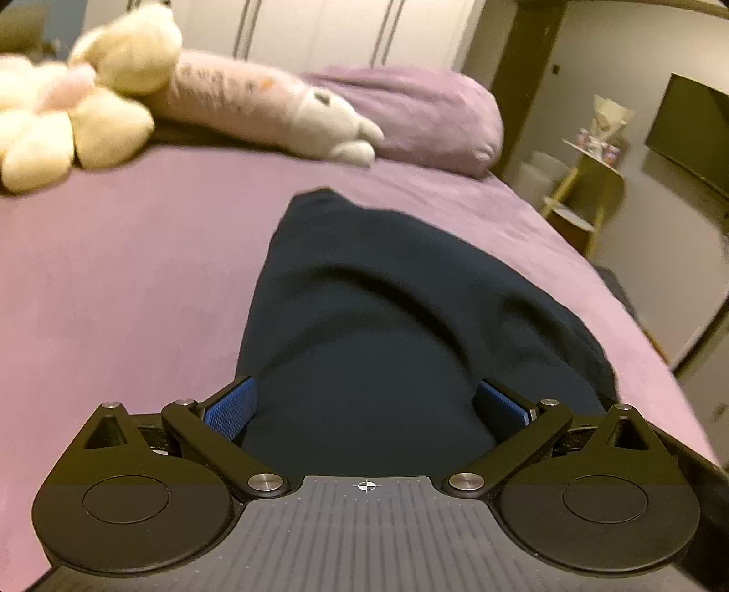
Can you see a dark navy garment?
yes
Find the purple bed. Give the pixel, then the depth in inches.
<127, 273>, 10.0 inches
